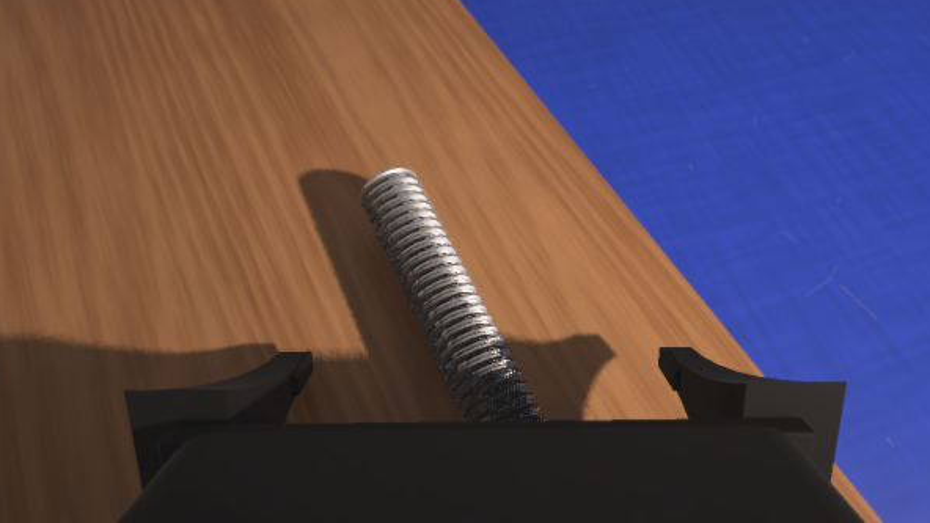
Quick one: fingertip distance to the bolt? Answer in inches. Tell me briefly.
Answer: roughly 0.8 inches
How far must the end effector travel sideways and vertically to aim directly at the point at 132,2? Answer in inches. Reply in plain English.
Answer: Needs 5.9 inches left and 4.2 inches up to point at the point at 132,2.
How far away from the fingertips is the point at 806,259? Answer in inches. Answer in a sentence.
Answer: That's about 4.8 inches.
